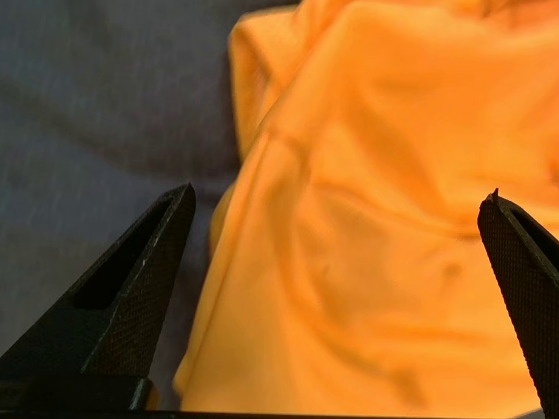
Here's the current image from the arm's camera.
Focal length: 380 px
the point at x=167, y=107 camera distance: 126 millimetres
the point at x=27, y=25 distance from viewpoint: 116 millimetres
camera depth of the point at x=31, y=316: 117 millimetres
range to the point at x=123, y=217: 123 millimetres
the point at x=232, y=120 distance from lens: 133 millimetres
